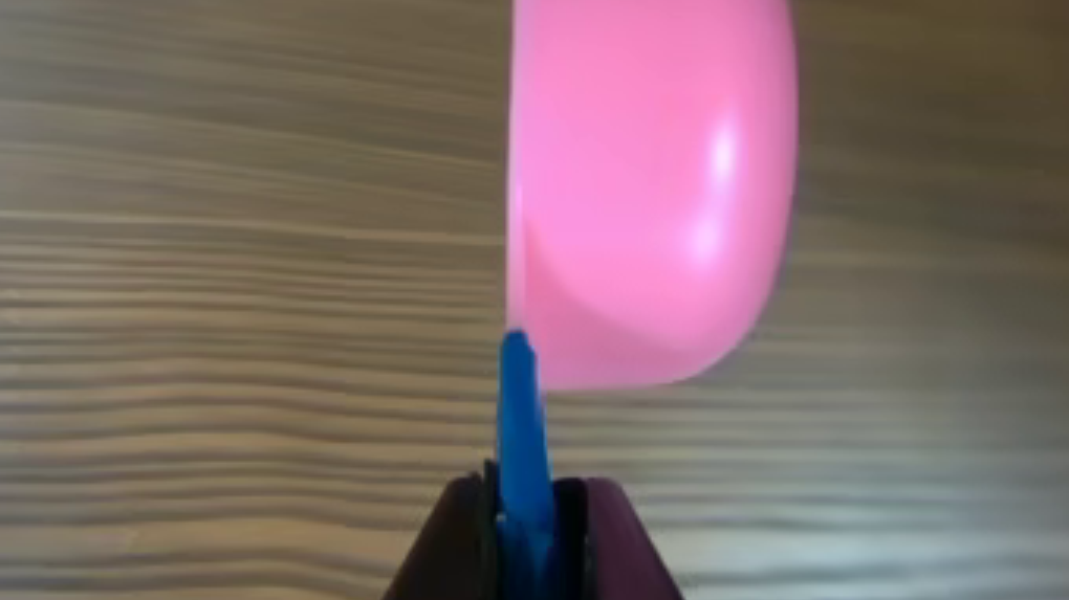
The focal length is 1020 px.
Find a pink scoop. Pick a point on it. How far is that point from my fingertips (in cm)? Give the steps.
Where the fingertips would meet: at (534, 529), depth ≈ 9.5 cm
Pink scoop: at (655, 73), depth ≈ 11.2 cm
Forward = object depth - fingertip depth = 11.2 - 9.5 = 1.7 cm
Right of the fingertips ≈ 1.3 cm
Down from the fingertips ≈ -4.4 cm
Straight-line distance = √(forward² + right² + down²) = √(1.7² + 1.3² + (-4.4)²) = 4.9 cm
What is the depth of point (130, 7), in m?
0.319
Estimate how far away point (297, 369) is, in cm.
34.1
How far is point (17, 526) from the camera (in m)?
0.332
